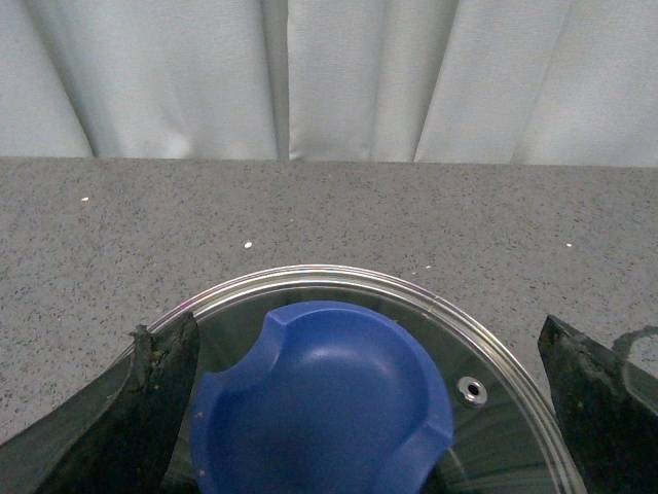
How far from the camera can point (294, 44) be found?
0.307 m

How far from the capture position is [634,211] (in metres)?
0.364

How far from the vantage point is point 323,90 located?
34.3 cm

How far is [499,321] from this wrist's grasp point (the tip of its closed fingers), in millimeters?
205

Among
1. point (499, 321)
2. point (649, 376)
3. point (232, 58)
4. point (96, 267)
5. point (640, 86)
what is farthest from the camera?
point (640, 86)

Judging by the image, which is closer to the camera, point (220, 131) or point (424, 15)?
point (424, 15)

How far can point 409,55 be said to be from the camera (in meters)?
0.340

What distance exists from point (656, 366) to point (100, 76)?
1.557 feet

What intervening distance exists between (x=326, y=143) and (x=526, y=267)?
206 mm

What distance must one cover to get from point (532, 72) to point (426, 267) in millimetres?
187

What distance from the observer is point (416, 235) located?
333mm

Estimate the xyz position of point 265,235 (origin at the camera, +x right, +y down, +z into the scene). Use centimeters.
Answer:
(-5.0, -1.5, 32.7)

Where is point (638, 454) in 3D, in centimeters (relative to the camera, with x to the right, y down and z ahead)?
(5.5, 3.5, 7.2)

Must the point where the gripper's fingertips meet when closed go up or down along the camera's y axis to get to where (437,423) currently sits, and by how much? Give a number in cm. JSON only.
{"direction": "down", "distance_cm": 1.9}

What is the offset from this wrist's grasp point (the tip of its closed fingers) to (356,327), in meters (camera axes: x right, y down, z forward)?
(-0.003, 0.001, 0.005)

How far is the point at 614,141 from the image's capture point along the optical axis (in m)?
0.396

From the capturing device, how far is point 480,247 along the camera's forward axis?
0.326m

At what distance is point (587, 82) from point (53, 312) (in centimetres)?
45.9

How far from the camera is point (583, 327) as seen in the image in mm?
274

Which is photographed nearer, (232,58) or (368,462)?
(368,462)

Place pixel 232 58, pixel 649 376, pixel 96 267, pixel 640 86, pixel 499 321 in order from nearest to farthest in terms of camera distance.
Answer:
pixel 649 376, pixel 499 321, pixel 96 267, pixel 232 58, pixel 640 86

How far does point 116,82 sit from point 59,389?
0.857 feet

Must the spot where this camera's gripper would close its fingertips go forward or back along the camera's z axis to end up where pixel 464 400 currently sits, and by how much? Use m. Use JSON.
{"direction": "forward", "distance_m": 0.032}

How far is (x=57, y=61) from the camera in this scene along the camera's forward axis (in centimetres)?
34.5

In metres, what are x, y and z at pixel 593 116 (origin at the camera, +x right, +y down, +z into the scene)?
(0.247, -0.127, 0.378)

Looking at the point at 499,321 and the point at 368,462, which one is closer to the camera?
the point at 368,462

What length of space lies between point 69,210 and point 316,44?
0.244 m
